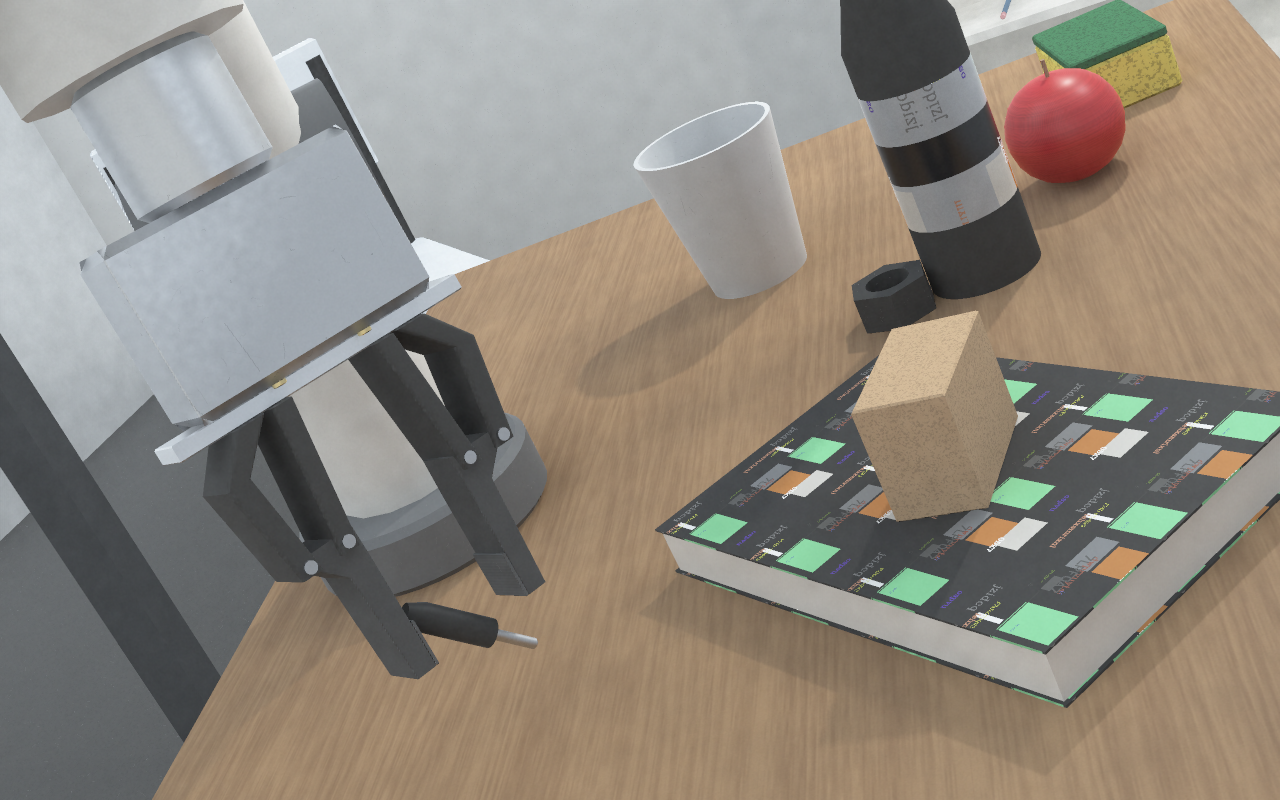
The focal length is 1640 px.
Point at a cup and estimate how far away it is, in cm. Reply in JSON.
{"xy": [728, 198], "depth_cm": 95.3}
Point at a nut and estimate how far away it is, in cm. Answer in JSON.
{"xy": [893, 296], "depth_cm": 84.6}
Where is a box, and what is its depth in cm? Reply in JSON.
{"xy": [936, 417], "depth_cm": 60.8}
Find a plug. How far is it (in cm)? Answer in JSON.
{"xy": [462, 626], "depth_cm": 55.1}
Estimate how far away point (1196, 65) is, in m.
1.01
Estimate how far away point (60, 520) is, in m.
2.28
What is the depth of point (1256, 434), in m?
0.59
